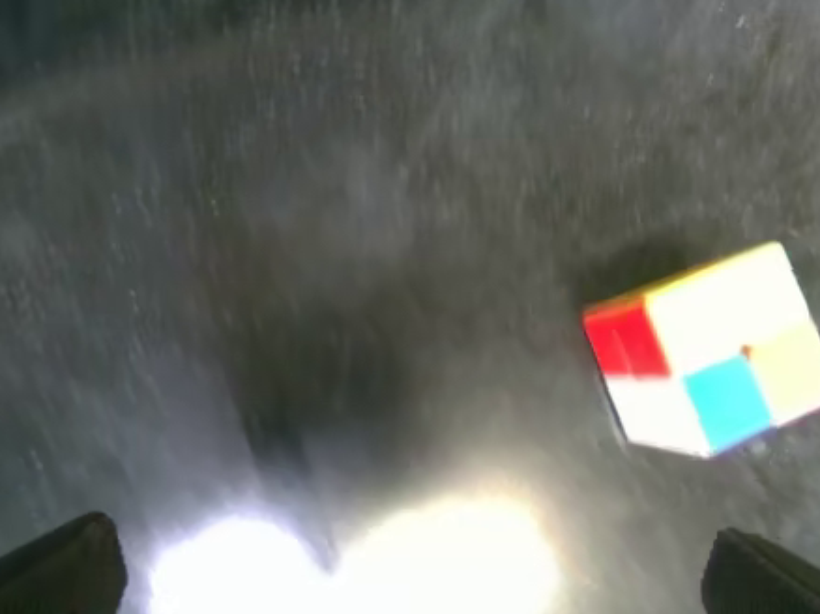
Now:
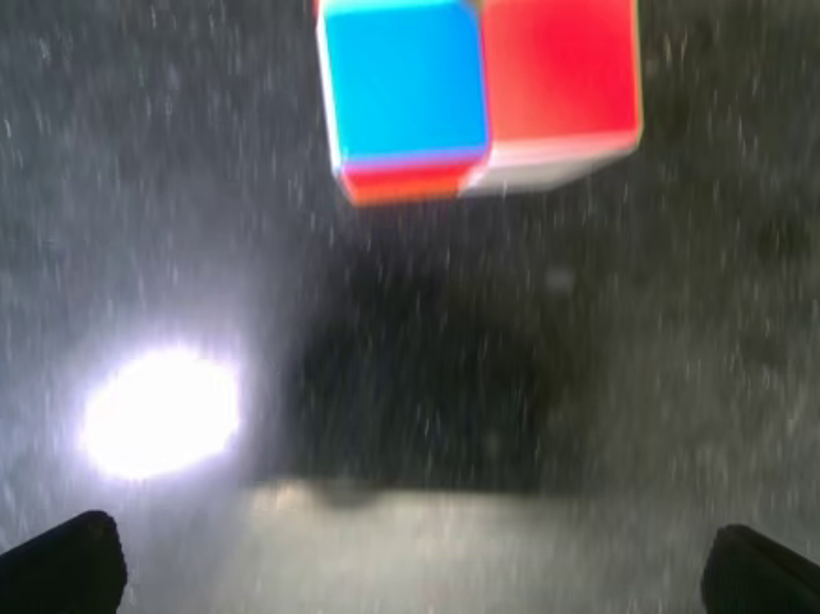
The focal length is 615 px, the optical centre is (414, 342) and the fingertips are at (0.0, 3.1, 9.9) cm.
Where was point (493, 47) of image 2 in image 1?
[760, 374]
